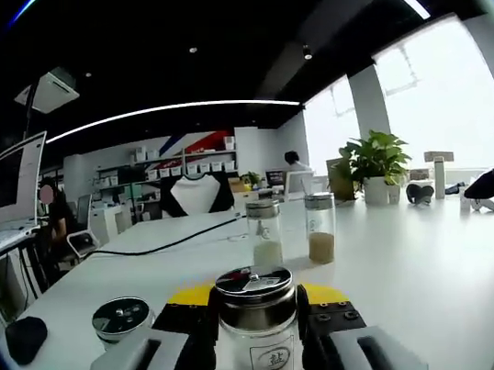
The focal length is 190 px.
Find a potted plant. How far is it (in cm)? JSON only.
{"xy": [376, 159], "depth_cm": 74.1}
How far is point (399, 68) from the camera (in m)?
1.581
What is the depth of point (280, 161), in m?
5.492
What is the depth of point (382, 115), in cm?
208.1
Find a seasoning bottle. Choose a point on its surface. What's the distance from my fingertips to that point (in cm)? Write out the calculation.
Where the fingertips would meet: pixel (255, 275), depth ≈ 12.4 cm
Seasoning bottle: pixel (319, 203), depth ≈ 30.6 cm
Forward = object depth − fingertip depth = 30.6 − 12.4 = 18.2 cm
Right of the fingertips ≈ 10.1 cm
Down from the fingertips ≈ -4.6 cm
Distance = √(forward² + right² + down²) = √(18.2² + 10.1² + (-4.6)²) = 21.3 cm
